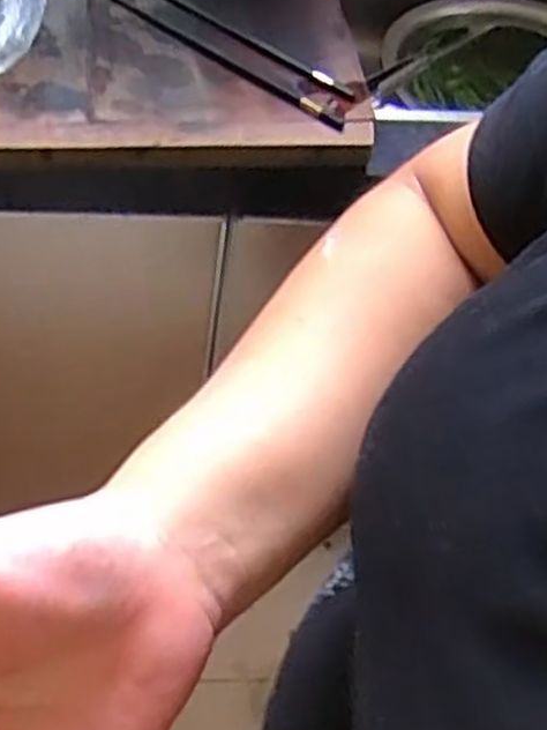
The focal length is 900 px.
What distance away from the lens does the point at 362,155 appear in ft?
2.322

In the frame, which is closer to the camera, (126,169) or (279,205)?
(126,169)

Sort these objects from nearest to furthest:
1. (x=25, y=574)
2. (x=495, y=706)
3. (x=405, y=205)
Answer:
(x=495, y=706)
(x=25, y=574)
(x=405, y=205)

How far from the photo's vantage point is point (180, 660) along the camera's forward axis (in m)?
0.273

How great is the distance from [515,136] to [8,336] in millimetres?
1014

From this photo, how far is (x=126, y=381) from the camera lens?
131.2cm

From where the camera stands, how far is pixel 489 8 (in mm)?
1057

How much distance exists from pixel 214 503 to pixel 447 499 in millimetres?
77

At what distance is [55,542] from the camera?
260 mm

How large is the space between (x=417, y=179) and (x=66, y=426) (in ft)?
3.278

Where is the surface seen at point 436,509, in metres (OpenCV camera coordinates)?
(0.043, 0.038, 0.249)

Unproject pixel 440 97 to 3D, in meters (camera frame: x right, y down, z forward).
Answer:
(0.193, -0.313, 1.036)

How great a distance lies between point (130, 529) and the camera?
0.887ft

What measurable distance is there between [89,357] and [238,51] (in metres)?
0.633

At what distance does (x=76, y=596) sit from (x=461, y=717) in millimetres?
105

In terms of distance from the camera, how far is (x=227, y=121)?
0.693 meters

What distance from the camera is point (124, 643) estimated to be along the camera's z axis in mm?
267

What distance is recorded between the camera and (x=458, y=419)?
0.256 metres

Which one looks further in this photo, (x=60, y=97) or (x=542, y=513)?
(x=60, y=97)

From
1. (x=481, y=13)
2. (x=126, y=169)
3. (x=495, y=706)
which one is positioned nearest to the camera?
(x=495, y=706)

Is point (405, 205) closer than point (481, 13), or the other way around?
point (405, 205)

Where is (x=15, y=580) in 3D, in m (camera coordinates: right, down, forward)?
(-0.071, 0.059, 0.250)

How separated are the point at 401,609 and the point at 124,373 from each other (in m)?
1.090
